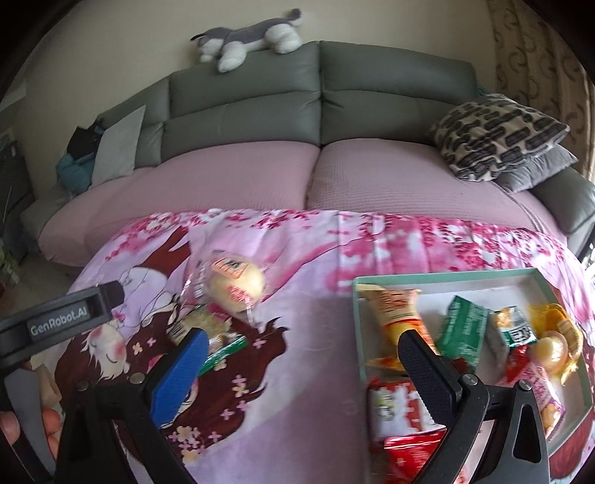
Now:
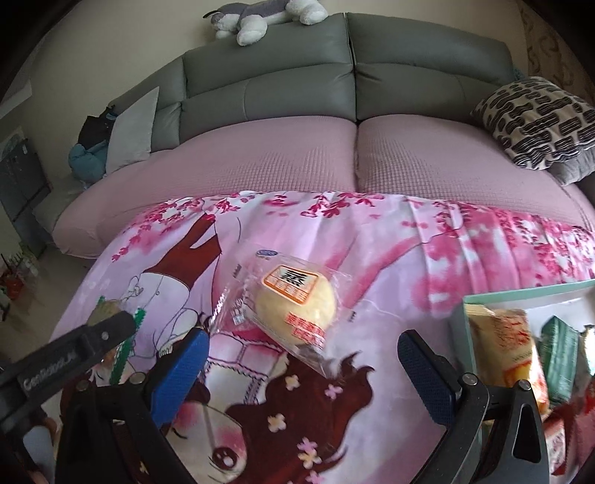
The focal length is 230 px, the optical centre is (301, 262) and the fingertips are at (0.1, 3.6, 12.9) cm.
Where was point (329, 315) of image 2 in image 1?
[257, 289]
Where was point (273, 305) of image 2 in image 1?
[219, 282]
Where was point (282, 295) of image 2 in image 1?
[224, 274]
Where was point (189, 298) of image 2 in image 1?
[166, 284]
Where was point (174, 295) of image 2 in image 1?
[156, 282]
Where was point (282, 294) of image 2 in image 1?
[224, 273]
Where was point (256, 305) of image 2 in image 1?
[210, 284]
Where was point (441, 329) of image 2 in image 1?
[345, 304]
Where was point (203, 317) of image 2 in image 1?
[175, 297]
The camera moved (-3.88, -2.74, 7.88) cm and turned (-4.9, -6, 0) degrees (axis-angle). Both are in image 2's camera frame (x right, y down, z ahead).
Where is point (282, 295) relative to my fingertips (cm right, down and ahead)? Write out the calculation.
In image 1: (224, 274)
Lens distortion: small
With the camera's turn undone = (224, 274) rotated by (4.9, 6, 0) degrees = (250, 254)
Shift in y = 254 − 295 = -41 px
Pixels from centre = 254 − 262 = -8 px
Depth = (focal length × move down − pixels from centre × move ahead) ÷ shift = (230 × (-2.74) − (-8) × 7.88) ÷ (-41) = (-630.2 − (-63.04)) ÷ (-41) = -567.16 ÷ (-41) = 13.8 cm
Right of the camera = (x − centre x) × depth ÷ focal length = (282 − 301) × 13.8 ÷ 230 = -1.1 cm
Down from the camera = (y − centre y) × depth ÷ focal length = (295 − 262) × 13.8 ÷ 230 = 2.0 cm
From the fingertips = (right, down, depth) − fingertips = (-1.1, 2.0, 13.8) − (0.1, 3.6, 12.9) = (-1.2, -1.6, 0.9) cm
Between the fingers? maybe
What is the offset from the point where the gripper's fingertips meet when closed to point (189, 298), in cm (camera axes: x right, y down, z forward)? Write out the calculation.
In image 1: (166, 284)
Lens distortion: large, but it mostly cancels out here
With the camera's turn undone = (166, 284) rotated by (4.9, 6, 0) degrees = (197, 264)
Shift in y = 264 − 298 = -34 px
Pixels from centre = 264 − 262 = 2 px
Depth = (focal length × move down − pixels from centre × move ahead) ÷ shift = (230 × (-2.74) − 2 × 7.88) ÷ (-34) = (-630.2 − 15.76) ÷ (-34) = -645.96 ÷ (-34) = 19.0 cm
Right of the camera ≈ -10.3 cm
Down from the camera ≈ 3.2 cm
From the fingertips = (right, down, depth) − fingertips = (-10.3, 3.2, 19.0) − (0.1, 3.6, 12.9) = (-10.4, -0.4, 6.1) cm
Between the fingers? no
